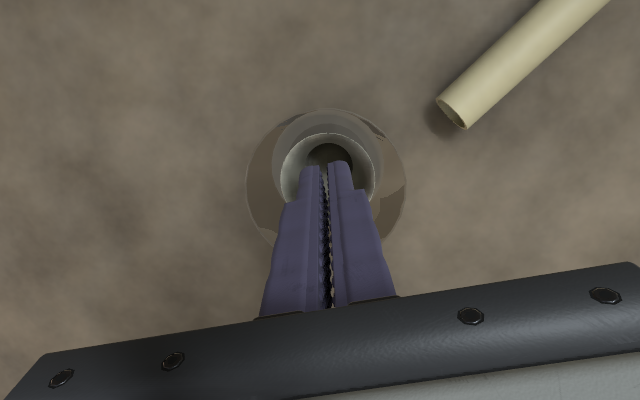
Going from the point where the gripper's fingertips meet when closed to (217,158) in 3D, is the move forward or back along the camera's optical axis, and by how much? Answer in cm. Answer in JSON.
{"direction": "forward", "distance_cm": 6.3}

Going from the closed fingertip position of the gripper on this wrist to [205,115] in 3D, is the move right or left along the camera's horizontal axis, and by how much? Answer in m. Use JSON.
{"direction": "left", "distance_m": 0.086}

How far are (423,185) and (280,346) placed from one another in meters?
0.218

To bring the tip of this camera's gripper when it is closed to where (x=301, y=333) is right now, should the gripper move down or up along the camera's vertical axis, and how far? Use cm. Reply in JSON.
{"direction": "down", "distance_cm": 3.6}

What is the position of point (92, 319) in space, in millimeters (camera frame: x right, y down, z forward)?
(-189, 99, 307)

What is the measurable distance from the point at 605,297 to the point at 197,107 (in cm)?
25.4

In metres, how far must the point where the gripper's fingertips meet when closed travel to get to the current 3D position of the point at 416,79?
0.105

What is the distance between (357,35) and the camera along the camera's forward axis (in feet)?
0.811

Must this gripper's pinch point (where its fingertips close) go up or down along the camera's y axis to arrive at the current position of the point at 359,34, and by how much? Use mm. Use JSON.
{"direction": "up", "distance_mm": 101}

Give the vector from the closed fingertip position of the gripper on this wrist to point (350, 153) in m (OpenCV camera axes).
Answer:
(0.017, -0.023, 0.046)

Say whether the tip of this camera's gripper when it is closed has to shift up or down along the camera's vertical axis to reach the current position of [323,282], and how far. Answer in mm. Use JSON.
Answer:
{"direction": "down", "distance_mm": 36}

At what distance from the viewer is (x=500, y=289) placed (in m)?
0.074

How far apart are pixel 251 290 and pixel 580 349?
26.0cm

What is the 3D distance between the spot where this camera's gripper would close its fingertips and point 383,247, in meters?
0.098

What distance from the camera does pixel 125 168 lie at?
0.275 metres

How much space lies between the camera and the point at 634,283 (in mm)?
68

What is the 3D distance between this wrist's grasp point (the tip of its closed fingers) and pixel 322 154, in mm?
59

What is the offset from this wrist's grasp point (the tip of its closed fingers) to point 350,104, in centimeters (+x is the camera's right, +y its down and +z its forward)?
(1.7, -5.7, 5.0)

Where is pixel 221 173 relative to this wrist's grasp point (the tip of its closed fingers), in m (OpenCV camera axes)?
(-0.077, -0.010, 0.065)

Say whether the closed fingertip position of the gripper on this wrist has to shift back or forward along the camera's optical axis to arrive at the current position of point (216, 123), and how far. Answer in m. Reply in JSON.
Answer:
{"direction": "forward", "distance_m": 0.056}
